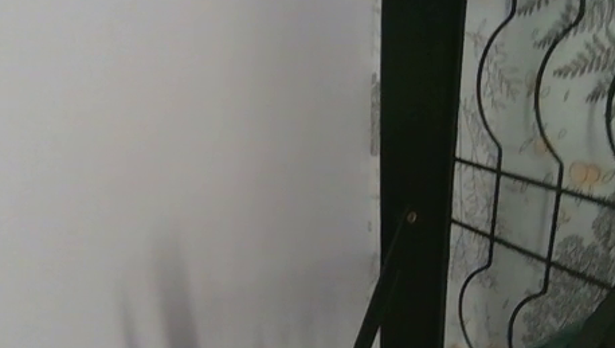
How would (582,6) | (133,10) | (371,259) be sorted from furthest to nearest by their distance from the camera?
(371,259) > (133,10) > (582,6)

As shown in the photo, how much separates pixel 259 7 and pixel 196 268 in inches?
6.68

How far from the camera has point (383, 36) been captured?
277 mm

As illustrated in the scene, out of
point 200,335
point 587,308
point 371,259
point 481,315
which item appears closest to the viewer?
point 587,308

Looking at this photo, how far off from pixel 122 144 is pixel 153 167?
24mm

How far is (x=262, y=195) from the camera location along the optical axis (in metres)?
0.392

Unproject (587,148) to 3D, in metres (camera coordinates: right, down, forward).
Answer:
(0.131, -0.012, 0.277)

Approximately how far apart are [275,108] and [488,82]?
132mm

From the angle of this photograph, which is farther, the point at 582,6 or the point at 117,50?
the point at 117,50

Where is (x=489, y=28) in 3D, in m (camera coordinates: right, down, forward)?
(0.096, -0.076, 0.316)

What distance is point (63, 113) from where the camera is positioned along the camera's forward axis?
31.2 cm

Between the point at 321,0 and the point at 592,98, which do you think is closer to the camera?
the point at 592,98

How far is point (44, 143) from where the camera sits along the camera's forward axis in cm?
31.1

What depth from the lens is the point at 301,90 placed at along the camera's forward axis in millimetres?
387

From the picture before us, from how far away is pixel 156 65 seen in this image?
333mm

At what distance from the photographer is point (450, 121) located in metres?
0.313

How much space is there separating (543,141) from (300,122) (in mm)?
157

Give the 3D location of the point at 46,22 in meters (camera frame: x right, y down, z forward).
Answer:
(-0.134, -0.077, 0.297)

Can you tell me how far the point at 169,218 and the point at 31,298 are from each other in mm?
93

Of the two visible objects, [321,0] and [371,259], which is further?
[371,259]

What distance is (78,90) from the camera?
0.314m

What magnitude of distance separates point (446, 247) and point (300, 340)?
0.161 m

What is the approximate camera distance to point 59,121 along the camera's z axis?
0.312 metres
